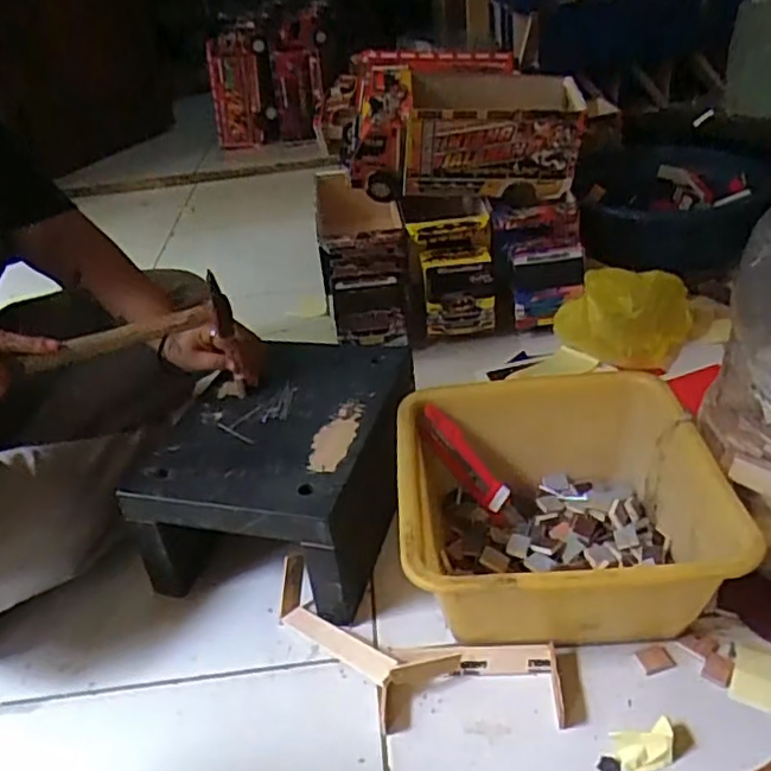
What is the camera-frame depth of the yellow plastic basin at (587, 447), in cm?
65.5
